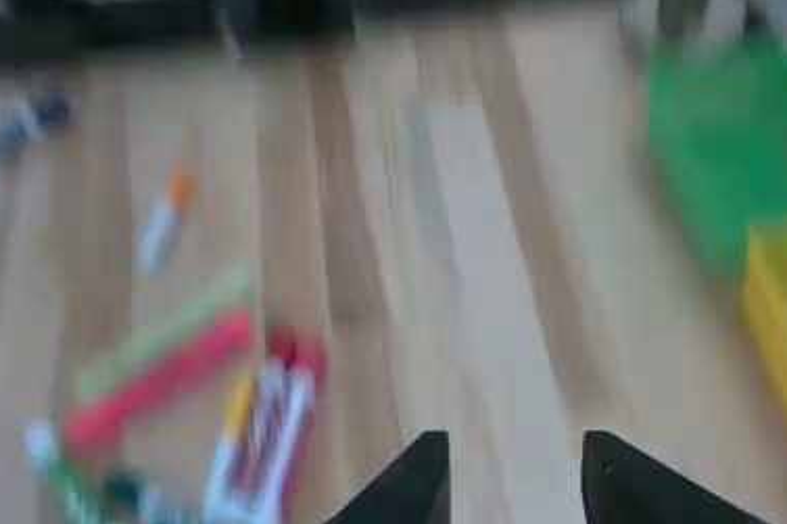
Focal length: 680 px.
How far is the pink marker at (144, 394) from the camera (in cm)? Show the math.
True span: about 13.0 cm
Endpoints: (67, 445), (252, 324)
Apparent span = sqrt((252 - 67)^2 + (445 - 324)^2) = 221 px
Depth = focal length * true span / apparent span = 680 * 13.0 / 221 = 40.0 cm
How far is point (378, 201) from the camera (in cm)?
48.5
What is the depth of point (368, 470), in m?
0.392
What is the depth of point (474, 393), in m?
0.415
